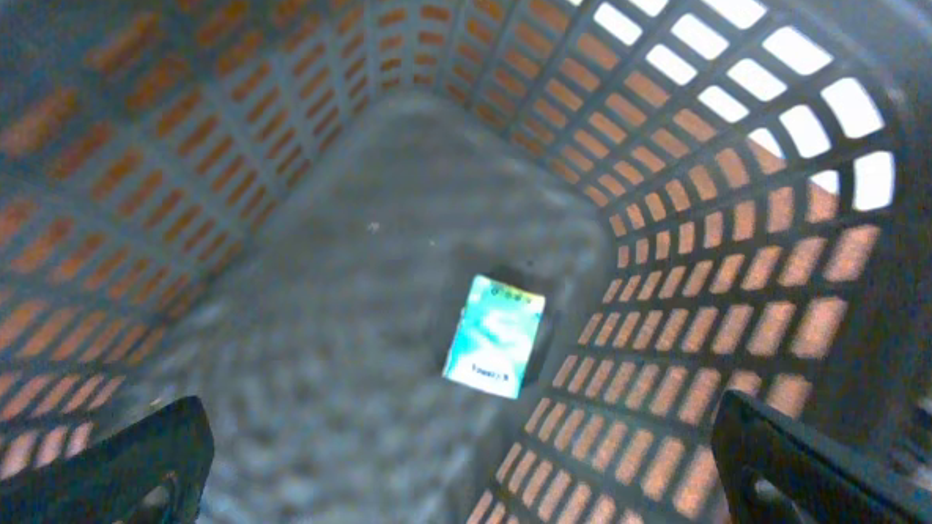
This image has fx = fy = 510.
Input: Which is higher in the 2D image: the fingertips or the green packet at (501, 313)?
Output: the green packet at (501, 313)
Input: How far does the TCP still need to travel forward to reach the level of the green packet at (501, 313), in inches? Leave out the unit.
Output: 9.0
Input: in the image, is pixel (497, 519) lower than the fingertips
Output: yes
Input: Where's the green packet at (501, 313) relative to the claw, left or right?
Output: right
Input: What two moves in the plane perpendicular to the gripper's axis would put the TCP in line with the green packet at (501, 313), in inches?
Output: right 1.0 and down 5.1
